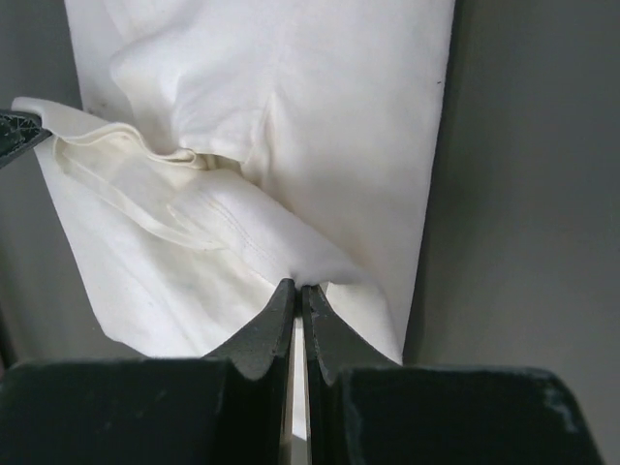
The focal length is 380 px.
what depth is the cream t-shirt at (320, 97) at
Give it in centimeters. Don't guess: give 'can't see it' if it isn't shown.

roughly 17.3 cm

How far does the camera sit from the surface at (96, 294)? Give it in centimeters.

roughly 30.5 cm

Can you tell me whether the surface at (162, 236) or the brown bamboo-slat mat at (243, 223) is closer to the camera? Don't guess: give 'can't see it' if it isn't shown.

can't see it

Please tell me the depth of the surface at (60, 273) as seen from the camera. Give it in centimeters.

roughly 37.8 cm

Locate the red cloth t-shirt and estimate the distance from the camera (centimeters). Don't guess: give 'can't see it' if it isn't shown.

can't see it

